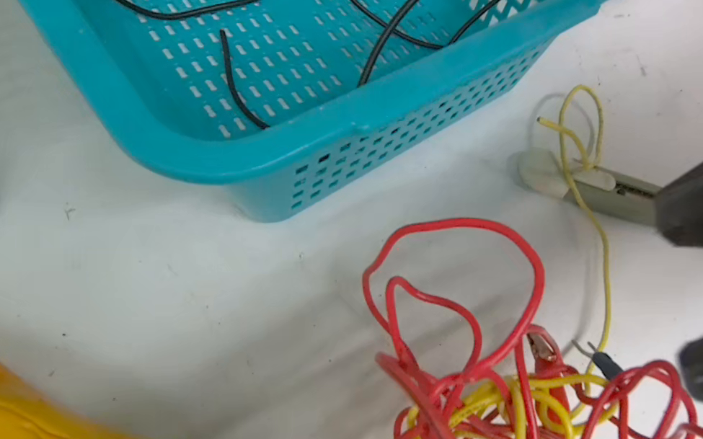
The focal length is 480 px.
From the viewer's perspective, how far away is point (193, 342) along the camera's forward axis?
24.3cm

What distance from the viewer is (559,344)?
0.239 metres

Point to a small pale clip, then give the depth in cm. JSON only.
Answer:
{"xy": [587, 185], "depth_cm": 27.0}

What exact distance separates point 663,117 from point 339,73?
0.772 ft

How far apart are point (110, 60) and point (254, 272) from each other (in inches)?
4.40

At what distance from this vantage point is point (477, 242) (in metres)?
0.268

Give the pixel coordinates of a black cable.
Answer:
(190, 14)

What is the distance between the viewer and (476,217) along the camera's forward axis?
27.5cm

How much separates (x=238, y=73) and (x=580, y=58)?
23.8 cm

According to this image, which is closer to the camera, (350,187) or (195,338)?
(195,338)

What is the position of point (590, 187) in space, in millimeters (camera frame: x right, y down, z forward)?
(146, -18, 270)

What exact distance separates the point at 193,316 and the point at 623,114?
297mm

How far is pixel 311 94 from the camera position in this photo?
1.022 ft

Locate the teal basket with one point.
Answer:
(422, 109)

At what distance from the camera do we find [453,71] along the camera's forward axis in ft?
0.607

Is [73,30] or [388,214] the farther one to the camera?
[388,214]

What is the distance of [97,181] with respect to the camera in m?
0.282

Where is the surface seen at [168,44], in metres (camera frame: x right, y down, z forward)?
(-0.100, -0.095, 0.324)

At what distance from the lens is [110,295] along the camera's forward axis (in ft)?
0.834

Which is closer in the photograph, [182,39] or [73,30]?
[73,30]
